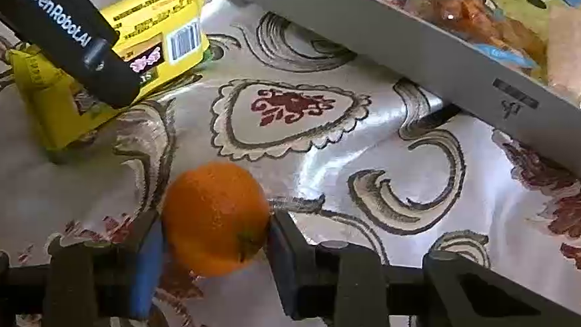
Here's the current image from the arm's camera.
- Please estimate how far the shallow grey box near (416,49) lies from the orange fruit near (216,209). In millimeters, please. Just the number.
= 141
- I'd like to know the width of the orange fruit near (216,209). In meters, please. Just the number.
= 0.031
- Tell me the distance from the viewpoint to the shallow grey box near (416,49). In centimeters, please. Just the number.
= 22.4
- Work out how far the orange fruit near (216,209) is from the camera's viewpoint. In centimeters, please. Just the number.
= 13.7
